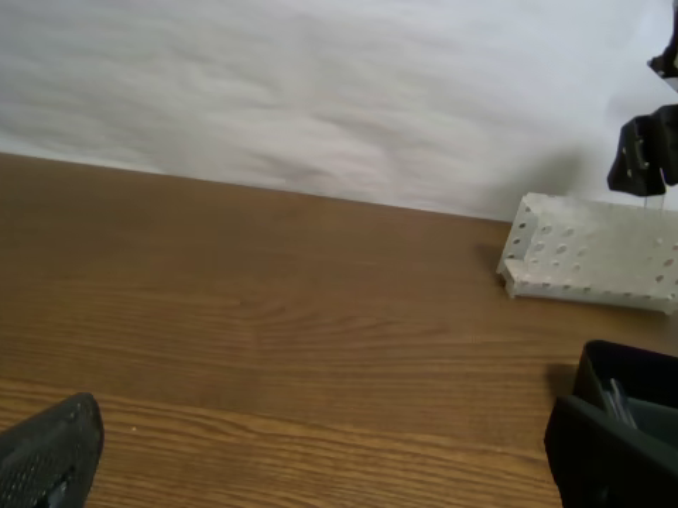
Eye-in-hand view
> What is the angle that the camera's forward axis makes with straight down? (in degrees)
60 deg
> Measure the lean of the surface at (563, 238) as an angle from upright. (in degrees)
1 deg
